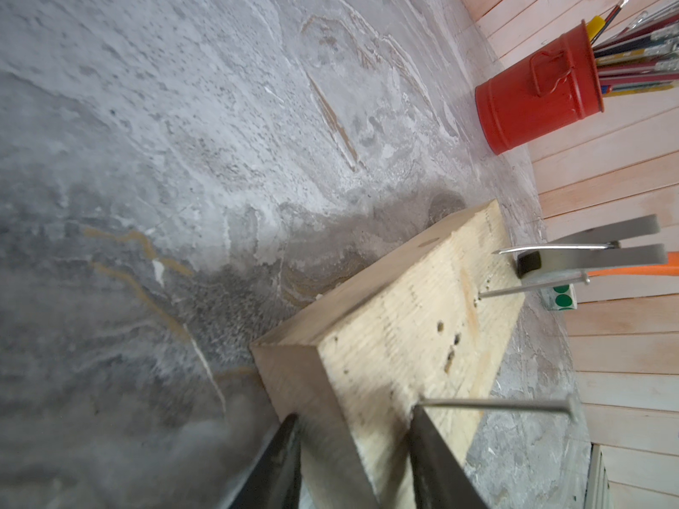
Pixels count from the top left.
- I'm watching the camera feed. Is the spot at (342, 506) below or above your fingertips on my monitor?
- In the image, the spot at (342, 506) is below the fingertips.
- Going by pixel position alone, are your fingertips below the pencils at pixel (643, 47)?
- Yes.
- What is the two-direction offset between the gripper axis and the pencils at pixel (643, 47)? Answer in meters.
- The gripper is lined up with the pencils at pixel (643, 47) once it moves 0.262 m to the right and 0.133 m up.
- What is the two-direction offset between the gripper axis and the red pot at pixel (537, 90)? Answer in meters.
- The gripper is lined up with the red pot at pixel (537, 90) once it moves 0.201 m to the right and 0.103 m up.
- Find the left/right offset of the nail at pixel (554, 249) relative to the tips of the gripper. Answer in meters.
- Relative to the jaws, the side-to-side position of the nail at pixel (554, 249) is 0.149 m to the right.
